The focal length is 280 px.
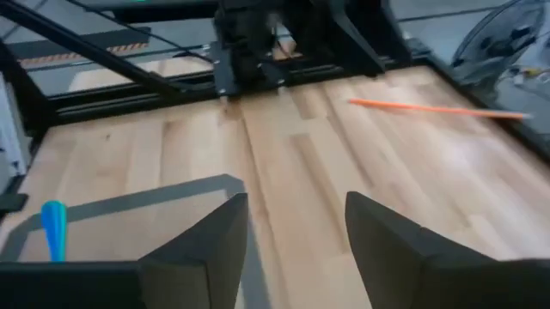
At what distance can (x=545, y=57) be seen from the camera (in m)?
2.10

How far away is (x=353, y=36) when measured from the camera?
0.23 m

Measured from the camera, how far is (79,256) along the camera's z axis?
0.32m

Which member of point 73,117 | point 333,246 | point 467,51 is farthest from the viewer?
point 467,51

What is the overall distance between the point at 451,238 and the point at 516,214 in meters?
0.09

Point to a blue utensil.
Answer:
[52,227]

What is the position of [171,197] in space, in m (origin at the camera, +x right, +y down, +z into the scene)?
(-0.134, 0.055, 0.369)

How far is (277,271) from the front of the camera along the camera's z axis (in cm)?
29.8

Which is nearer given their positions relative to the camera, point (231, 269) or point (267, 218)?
point (231, 269)

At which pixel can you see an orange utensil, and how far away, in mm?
[434,109], 465 mm

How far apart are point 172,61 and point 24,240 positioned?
1.404 feet

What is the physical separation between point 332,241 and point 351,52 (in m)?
0.20

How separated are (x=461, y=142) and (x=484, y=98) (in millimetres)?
116

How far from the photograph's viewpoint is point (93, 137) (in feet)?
1.50

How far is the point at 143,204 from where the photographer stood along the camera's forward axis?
0.36 meters

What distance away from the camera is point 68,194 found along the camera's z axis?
0.38 m

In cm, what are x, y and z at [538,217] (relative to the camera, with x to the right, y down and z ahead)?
(31.6, 7.3, 32.8)

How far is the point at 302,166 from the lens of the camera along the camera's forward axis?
0.40 metres

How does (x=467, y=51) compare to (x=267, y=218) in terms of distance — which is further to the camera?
(x=467, y=51)
